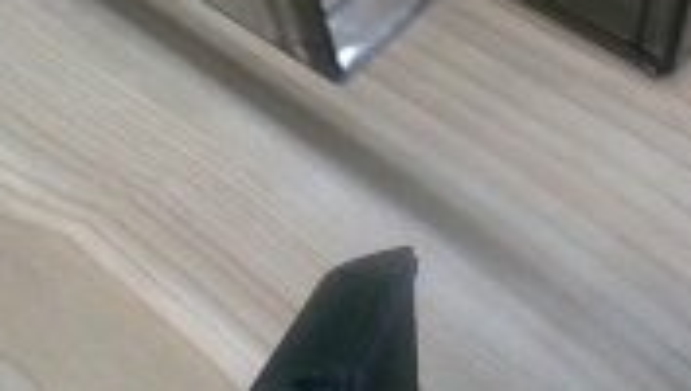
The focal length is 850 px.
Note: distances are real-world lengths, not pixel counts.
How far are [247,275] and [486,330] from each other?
44 millimetres

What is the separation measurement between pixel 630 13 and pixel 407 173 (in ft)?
0.180

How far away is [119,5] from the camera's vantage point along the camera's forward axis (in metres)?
0.204

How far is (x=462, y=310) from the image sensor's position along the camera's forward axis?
0.147 meters

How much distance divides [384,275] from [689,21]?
0.332 feet

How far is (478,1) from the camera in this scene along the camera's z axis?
7.54 inches

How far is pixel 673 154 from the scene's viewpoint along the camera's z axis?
16.1 centimetres

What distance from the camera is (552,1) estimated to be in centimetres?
18.3

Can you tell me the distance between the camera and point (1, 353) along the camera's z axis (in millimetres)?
156

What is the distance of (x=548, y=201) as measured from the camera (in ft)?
0.519

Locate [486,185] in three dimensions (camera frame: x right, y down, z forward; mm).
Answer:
(27, -2, 162)

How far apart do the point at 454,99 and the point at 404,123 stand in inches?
0.47

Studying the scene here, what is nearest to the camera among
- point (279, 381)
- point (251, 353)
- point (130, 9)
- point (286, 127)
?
point (279, 381)

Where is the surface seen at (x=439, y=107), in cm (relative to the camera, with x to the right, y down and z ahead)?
(2.0, -1.8, 17.5)

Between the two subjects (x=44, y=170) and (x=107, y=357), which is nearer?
(x=107, y=357)

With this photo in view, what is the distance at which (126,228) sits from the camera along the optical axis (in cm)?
16.8

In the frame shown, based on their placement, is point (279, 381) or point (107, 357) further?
point (107, 357)

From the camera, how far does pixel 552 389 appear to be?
13.6 cm

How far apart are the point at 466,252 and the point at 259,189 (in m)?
0.042

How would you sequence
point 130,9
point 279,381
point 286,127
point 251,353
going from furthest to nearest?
1. point 130,9
2. point 286,127
3. point 251,353
4. point 279,381

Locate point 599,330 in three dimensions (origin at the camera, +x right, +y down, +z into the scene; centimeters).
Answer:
(4.4, 2.3, 14.1)

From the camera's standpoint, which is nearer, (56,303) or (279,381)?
(279,381)

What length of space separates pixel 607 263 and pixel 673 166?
2.7 centimetres
